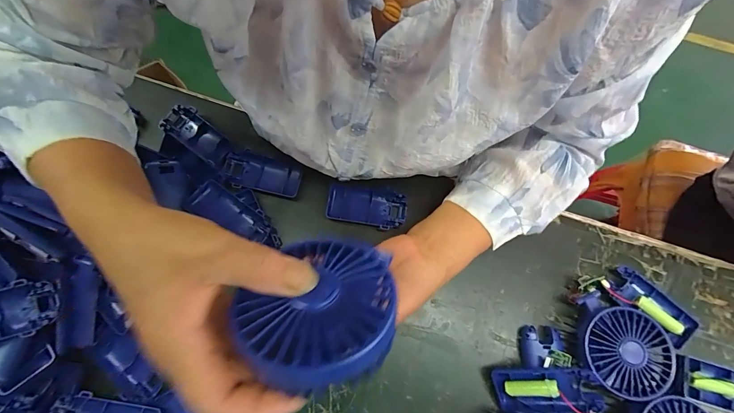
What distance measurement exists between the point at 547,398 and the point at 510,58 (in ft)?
1.061

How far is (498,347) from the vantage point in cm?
38.6

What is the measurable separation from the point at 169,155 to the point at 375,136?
263 millimetres

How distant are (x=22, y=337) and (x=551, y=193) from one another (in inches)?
19.83

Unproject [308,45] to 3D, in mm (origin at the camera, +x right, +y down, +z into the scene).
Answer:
(-44, -119, 253)

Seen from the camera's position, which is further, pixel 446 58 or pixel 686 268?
pixel 686 268

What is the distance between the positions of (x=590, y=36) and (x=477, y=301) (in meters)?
0.294

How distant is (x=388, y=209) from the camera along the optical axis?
1.390 feet

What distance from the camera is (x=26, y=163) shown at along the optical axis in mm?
209

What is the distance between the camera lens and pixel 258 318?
0.172 metres

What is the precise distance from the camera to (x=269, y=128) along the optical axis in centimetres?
33.3

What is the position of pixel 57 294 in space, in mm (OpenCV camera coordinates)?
(-292, 83, 321)

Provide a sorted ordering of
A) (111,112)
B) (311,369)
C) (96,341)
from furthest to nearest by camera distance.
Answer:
1. (96,341)
2. (111,112)
3. (311,369)

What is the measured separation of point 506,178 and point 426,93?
13.4cm

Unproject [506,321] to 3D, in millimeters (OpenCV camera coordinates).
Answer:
(160, 132, 395)

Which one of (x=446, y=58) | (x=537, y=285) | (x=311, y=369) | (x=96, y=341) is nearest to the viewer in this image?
(x=311, y=369)

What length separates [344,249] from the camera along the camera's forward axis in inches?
8.25

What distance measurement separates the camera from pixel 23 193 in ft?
1.109

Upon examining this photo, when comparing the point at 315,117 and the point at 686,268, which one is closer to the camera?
the point at 315,117

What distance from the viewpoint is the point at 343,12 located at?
230mm

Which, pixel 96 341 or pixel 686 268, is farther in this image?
pixel 686 268

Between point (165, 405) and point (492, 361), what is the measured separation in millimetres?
342

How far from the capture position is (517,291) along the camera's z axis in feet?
1.339
